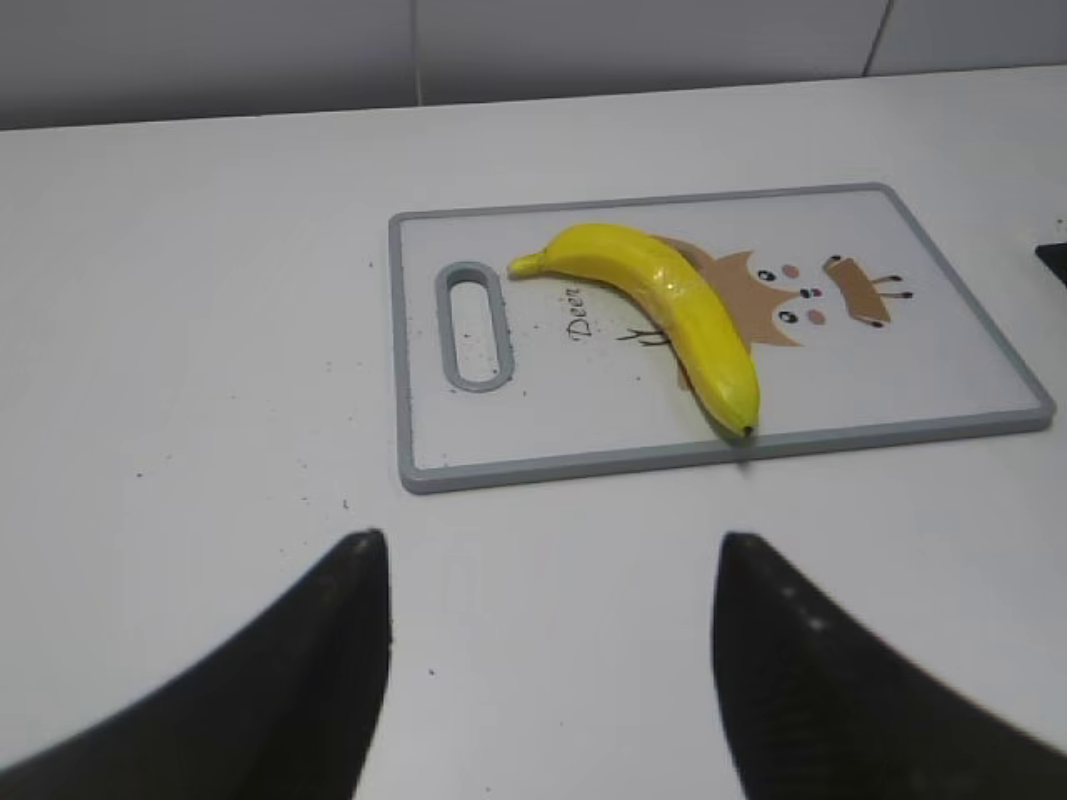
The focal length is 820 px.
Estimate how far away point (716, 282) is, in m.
0.511
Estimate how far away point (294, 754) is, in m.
0.079
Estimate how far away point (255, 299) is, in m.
0.492
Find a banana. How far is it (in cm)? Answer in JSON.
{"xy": [621, 257], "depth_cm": 48.1}
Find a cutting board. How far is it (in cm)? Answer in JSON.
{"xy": [539, 379], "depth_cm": 45.1}
